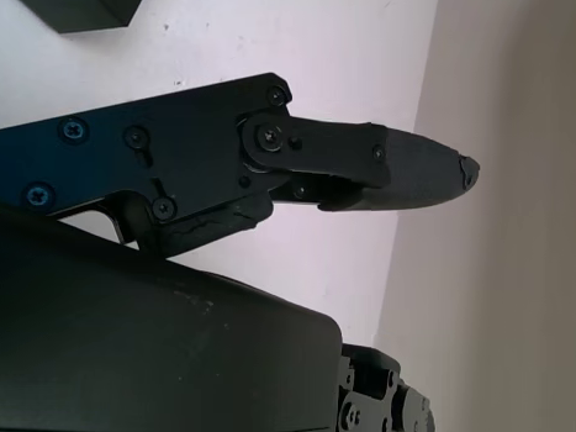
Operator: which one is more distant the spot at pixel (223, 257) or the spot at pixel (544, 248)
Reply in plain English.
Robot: Checking the spot at pixel (223, 257) against the spot at pixel (544, 248), the farther from the camera turns out to be the spot at pixel (544, 248).
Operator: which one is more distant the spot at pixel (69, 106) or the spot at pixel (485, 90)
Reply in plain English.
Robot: Checking the spot at pixel (69, 106) against the spot at pixel (485, 90), the farther from the camera turns out to be the spot at pixel (485, 90).
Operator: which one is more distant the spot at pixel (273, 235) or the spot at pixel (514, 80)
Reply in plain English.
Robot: Checking the spot at pixel (273, 235) against the spot at pixel (514, 80), the farther from the camera turns out to be the spot at pixel (514, 80).
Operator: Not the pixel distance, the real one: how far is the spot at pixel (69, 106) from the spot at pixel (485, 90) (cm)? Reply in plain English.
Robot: A string stretched from the spot at pixel (69, 106) to the spot at pixel (485, 90) would measure 67 centimeters.
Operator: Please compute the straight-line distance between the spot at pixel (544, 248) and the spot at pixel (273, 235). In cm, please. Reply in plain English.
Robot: Straight-line distance, the spot at pixel (544, 248) to the spot at pixel (273, 235): 43 centimeters.
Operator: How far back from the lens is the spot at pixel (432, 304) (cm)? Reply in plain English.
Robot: The range from the camera to the spot at pixel (432, 304) is 66 centimeters.
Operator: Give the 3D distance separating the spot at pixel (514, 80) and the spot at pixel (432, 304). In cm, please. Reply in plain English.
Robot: The spot at pixel (514, 80) and the spot at pixel (432, 304) are 36 centimeters apart.
